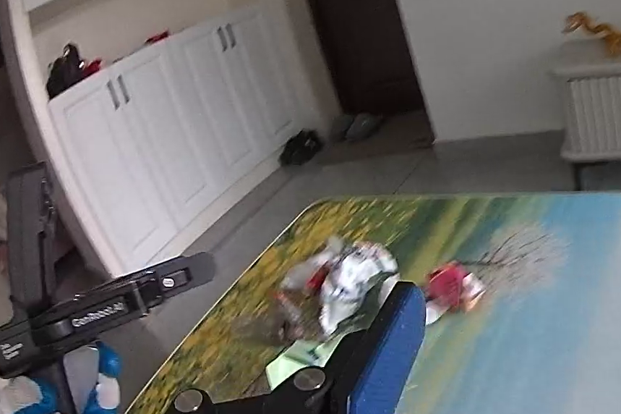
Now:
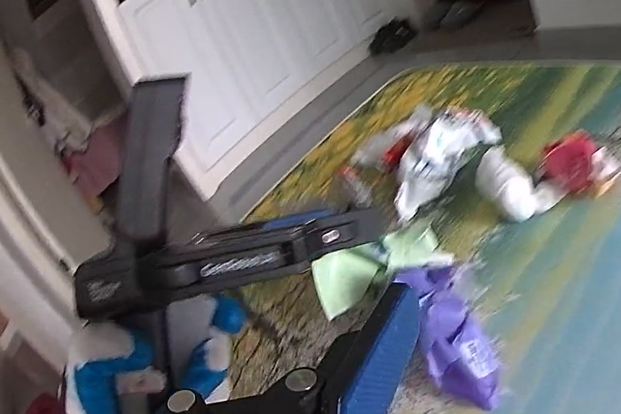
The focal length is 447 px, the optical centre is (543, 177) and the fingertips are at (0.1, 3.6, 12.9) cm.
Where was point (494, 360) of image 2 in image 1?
out of view
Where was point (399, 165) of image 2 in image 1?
[320, 291]
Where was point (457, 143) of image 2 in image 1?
[363, 273]
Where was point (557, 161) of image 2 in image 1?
[438, 285]
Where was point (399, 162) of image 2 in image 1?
[320, 288]
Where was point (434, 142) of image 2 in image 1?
[346, 274]
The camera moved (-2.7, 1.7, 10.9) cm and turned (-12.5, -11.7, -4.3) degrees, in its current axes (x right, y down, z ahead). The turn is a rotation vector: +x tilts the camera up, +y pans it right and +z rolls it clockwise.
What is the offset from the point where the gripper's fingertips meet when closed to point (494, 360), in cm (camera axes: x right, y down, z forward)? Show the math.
In image 1: out of view, so can't triangulate
Estimated depth ≈ 21.6 cm
Right of the camera ≈ -2.6 cm
Down from the camera ≈ 9.4 cm
Offset = (right, down, depth) − fingertips = (-2.6, 9.4, 21.6) − (0.1, 3.6, 12.9) = (-2.7, 5.8, 8.7) cm
Would the fingertips close on that exact spot? no
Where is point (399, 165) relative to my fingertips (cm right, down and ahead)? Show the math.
In image 1: (320, 291)
Lens distortion: too large to triangulate
Estimated depth ≈ 33.9 cm
Right of the camera ≈ -11.4 cm
Down from the camera ≈ -1.0 cm
Offset = (right, down, depth) − fingertips = (-11.4, -1.0, 33.9) − (0.1, 3.6, 12.9) = (-11.5, -4.6, 21.0) cm
Would the fingertips close on that exact spot? no
